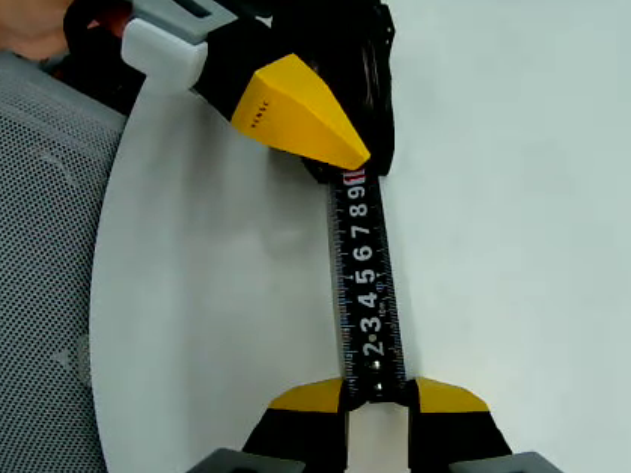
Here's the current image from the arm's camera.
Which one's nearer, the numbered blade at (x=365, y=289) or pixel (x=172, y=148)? numbered blade at (x=365, y=289)
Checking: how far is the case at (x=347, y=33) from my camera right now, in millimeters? 108
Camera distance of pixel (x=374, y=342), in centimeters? 10.8
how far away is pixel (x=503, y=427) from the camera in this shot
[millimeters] 103
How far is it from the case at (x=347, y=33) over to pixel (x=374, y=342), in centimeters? 11.9
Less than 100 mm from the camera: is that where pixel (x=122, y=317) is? No.
